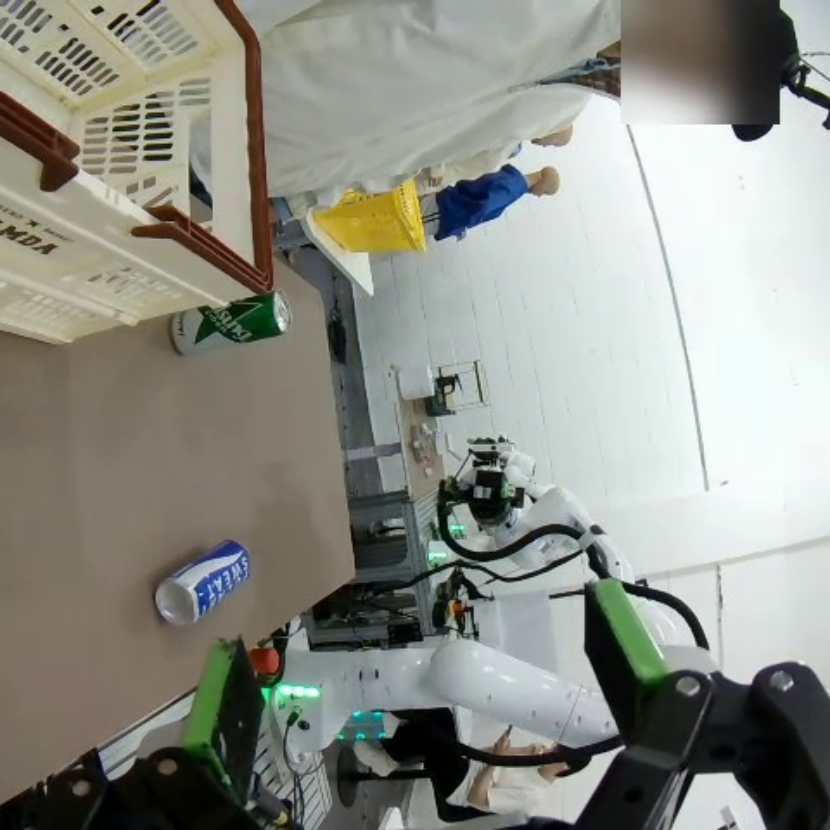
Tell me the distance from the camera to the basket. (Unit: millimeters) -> approximately 275 mm
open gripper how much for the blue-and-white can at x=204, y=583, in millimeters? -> approximately 53 mm
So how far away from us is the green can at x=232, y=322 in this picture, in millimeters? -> approximately 666 mm
